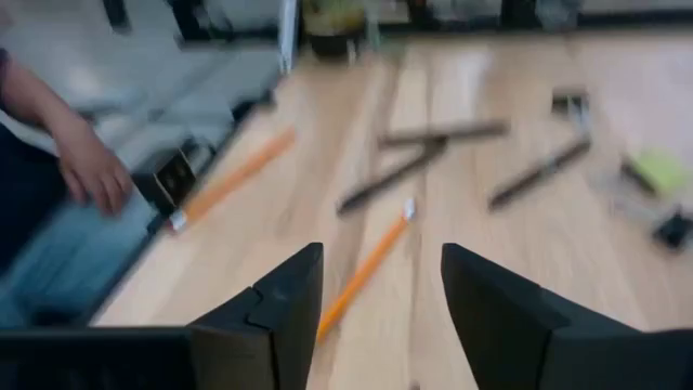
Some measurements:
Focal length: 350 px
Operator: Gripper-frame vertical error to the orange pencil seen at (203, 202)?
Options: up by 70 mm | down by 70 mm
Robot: down by 70 mm
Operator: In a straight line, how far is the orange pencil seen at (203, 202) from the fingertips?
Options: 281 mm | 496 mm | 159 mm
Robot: 281 mm
